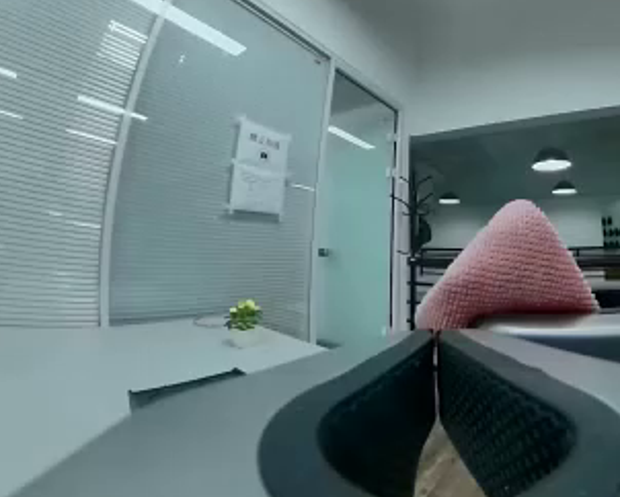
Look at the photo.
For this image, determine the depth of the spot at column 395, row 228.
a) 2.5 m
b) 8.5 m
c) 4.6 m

a)

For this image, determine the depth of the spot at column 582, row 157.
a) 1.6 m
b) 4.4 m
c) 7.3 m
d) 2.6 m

d)

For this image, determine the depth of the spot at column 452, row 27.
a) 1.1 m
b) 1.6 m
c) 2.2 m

c)

